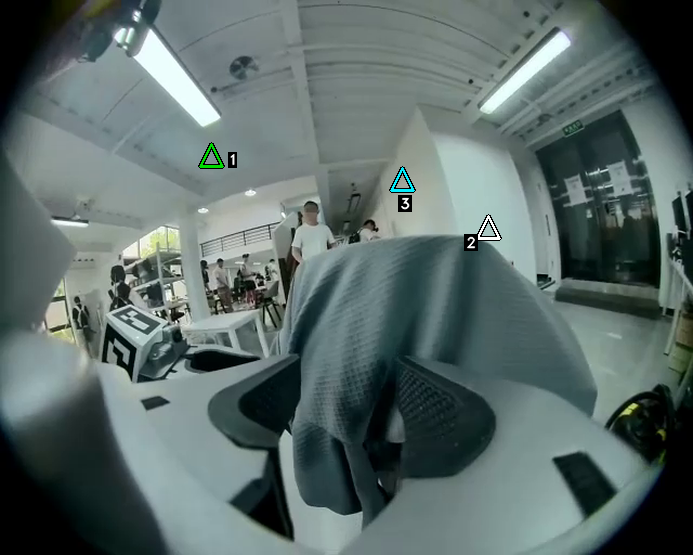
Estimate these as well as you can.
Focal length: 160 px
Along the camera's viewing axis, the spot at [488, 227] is 1.43 m out.
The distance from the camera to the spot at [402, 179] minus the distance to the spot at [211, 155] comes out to 0.75 m.
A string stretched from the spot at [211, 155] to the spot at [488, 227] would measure 3.59 m.
